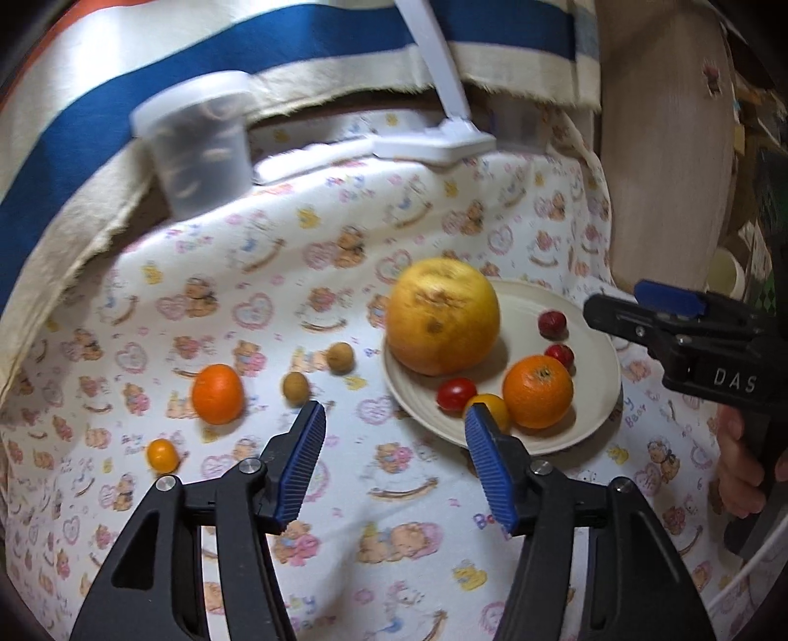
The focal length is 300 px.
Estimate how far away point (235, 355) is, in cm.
24.5
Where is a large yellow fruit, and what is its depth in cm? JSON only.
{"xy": [444, 312], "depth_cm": 18.9}
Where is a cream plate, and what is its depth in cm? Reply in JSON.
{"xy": [597, 373], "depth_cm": 20.4}
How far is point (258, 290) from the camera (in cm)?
23.0
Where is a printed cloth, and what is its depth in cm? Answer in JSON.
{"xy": [395, 548], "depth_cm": 13.7}
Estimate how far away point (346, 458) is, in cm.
18.7
